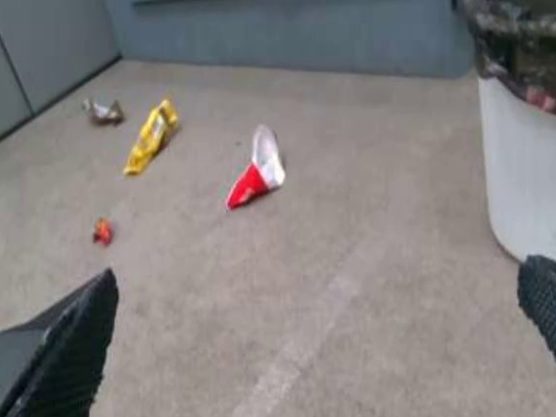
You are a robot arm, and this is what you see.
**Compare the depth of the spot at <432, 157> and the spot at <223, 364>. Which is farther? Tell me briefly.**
Probably the spot at <432, 157>.

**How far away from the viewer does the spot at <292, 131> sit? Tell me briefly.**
Around 1063 mm.

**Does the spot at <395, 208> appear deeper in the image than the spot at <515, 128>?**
yes

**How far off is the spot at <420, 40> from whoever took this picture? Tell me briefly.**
Estimated at 1042 mm.

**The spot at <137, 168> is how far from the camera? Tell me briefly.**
The spot at <137, 168> sits about 1130 mm away.

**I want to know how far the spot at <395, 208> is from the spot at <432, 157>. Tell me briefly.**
Around 132 mm.

